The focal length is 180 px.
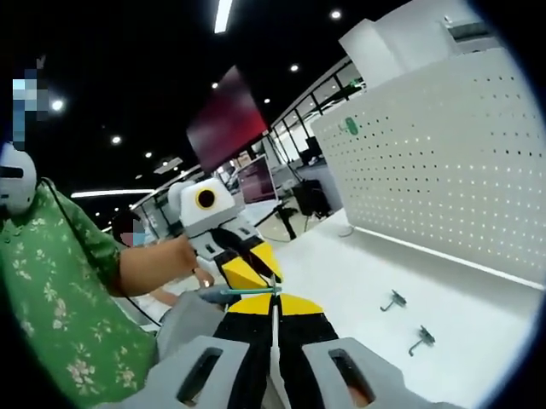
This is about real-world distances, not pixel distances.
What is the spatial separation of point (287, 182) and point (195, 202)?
181.20 inches

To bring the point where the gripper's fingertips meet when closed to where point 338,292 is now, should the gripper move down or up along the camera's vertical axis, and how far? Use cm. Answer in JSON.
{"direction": "down", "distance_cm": 12.8}

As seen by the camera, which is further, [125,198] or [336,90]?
[125,198]

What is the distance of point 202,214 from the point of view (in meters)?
0.215

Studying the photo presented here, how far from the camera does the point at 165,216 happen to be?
5080 millimetres

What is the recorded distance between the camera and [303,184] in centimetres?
276.6

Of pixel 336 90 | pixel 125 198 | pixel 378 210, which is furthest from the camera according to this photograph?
pixel 125 198

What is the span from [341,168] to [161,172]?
19.604 ft

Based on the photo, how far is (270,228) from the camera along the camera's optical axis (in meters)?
3.418

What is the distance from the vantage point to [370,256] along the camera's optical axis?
0.408 metres

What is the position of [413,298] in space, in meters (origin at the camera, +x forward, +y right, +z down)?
(0.233, 0.255, 0.163)

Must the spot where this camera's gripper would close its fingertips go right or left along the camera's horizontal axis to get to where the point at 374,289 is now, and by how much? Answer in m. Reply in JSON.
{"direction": "right", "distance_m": 0.194}

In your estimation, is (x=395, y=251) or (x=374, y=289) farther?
(x=395, y=251)

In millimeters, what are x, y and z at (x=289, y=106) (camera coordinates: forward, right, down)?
(4424, 379, -2935)

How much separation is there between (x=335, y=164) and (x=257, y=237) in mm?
392

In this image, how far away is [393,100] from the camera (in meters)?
0.224

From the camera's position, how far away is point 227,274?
0.158m

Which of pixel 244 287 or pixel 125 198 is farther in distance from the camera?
pixel 125 198

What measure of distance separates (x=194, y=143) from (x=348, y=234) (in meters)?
0.973

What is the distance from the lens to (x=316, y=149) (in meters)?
2.872

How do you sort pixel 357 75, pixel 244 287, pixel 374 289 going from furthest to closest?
1. pixel 357 75
2. pixel 374 289
3. pixel 244 287

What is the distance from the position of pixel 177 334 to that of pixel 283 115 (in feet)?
17.904

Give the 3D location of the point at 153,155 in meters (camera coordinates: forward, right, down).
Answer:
(3.754, -3.177, -1.448)

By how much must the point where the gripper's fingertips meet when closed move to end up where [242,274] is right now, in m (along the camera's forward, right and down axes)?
(0.019, -0.040, 0.000)

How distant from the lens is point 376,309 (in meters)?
0.264

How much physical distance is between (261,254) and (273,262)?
0.016m

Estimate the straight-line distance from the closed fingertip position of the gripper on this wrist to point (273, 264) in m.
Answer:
0.033
